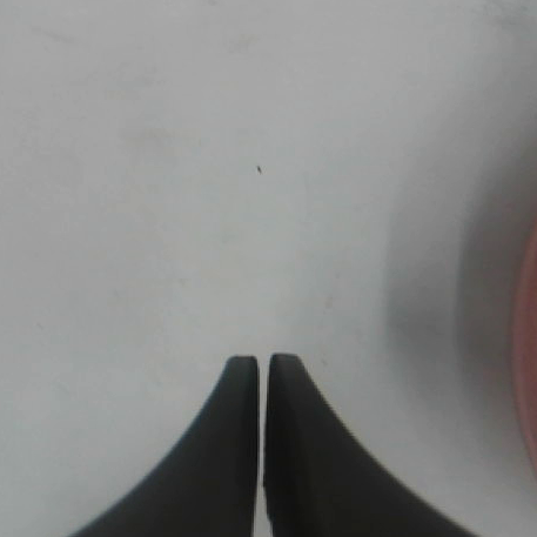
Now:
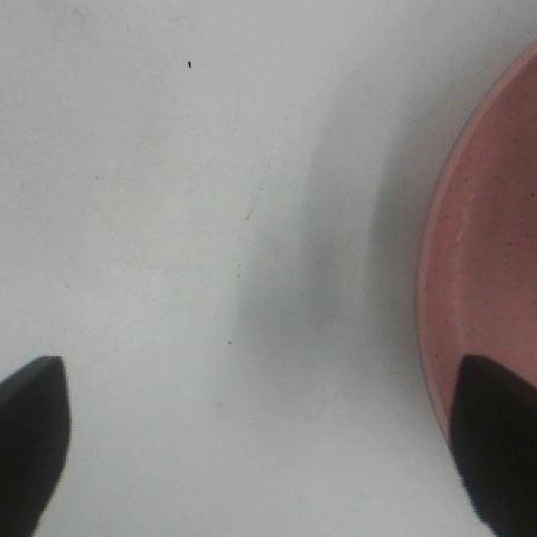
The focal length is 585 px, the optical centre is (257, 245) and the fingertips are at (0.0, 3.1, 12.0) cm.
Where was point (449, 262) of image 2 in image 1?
out of view
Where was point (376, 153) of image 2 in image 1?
[452, 231]
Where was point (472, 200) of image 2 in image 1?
out of view
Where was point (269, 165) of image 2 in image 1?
[344, 253]
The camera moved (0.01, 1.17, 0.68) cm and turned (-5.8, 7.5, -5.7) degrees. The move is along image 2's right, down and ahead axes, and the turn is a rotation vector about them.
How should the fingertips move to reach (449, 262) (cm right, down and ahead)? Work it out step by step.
Match in image 1: out of view, so can't triangulate
Depth by eye ~ 20.5 cm
Right of the camera = (x - centre x) * depth / focal length = (449 - 257) * 20.5 / 585 = 6.7 cm
Down from the camera = (y - centre y) * depth / focal length = (262 - 245) * 20.5 / 585 = 0.6 cm
Offset = (right, down, depth) - fingertips = (6.7, 0.6, 20.5) - (0.0, 3.1, 12.0) = (6.7, -2.5, 8.5) cm
Between the fingers? no
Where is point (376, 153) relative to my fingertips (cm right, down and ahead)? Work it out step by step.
Match in image 1: (452, 231)
Lens distortion: small
Corrected for the turn = (452, 231) rotated by (5.8, -7.5, 5.7) degrees = (374, 188)
Parallax in y = 188 - 153 = 35 px
Pixels from centre = 188 - 245 = -57 px
Depth = (focal length * move down - pixels from centre * move ahead) / parallax = (585 * 1.17 - (-57) * 0.68) / 35 = (684.45 - (-38.76)) / 35 = 723.21 / 35 = 20.7 cm
Right of the camera = (x - centre x) * depth / focal length = (376 - 257) * 20.7 / 585 = 4.2 cm
Down from the camera = (y - centre y) * depth / focal length = (153 - 245) * 20.7 / 585 = -3.3 cm
Offset = (right, down, depth) - fingertips = (4.2, -3.3, 20.7) - (0.0, 3.1, 12.0) = (4.2, -6.4, 8.7) cm
Between the fingers? no
